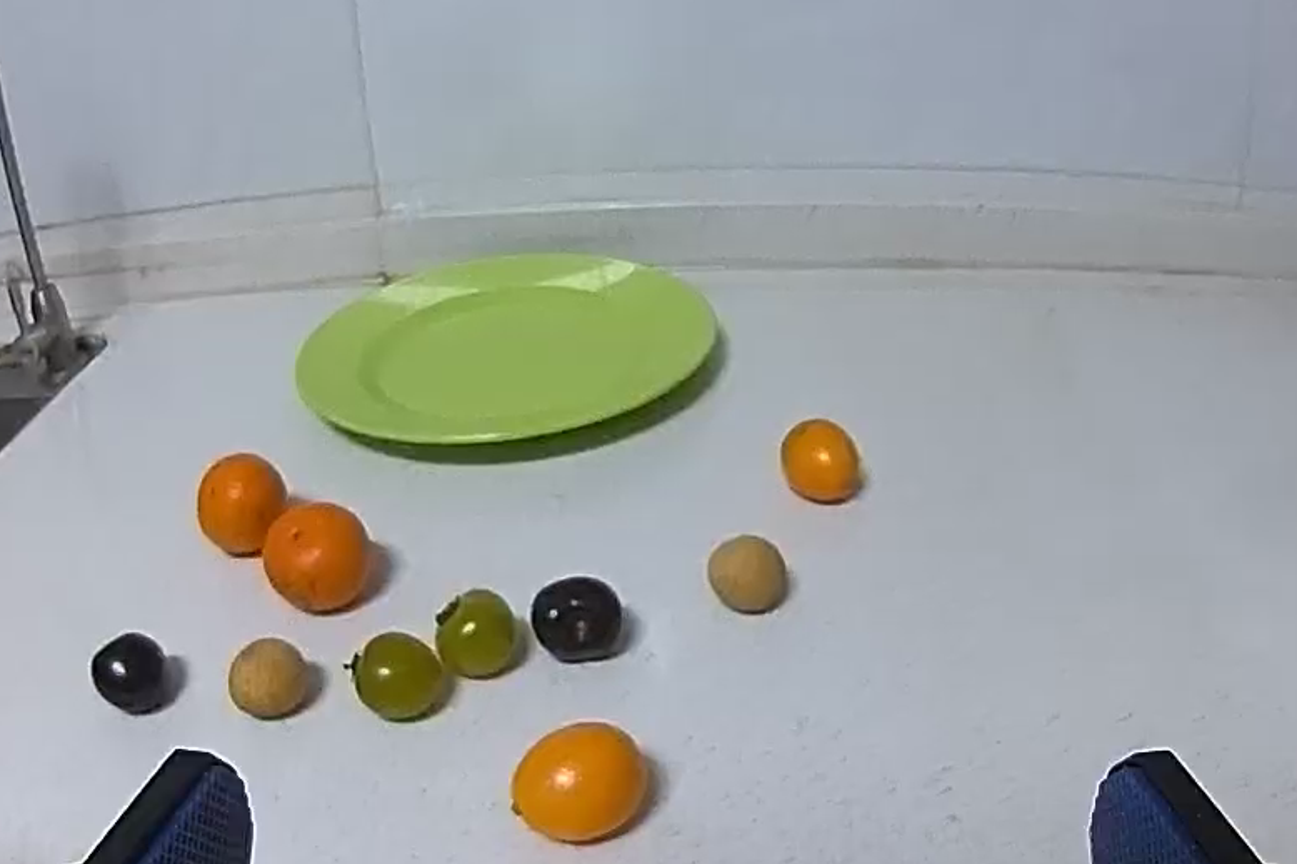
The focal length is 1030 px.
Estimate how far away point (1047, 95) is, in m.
0.590
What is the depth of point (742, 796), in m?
0.290
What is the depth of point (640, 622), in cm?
35.9
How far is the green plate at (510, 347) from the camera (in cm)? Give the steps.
True span ≈ 21.7 cm
Edges: (295, 379), (714, 319)
Span in the image = √((714 − 295)² + (379 − 319)²) = 423 px
Distance = focal length × true span ÷ span in the image = 1030 × 21.7 ÷ 423 = 52.8 cm
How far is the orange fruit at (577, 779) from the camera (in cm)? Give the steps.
True span ≈ 3.3 cm
Edges: (538, 740), (624, 826)
Span in the image = √((624 − 538)² + (826 − 740)²) = 122 px
Distance = focal length × true span ÷ span in the image = 1030 × 3.3 ÷ 122 = 27.9 cm
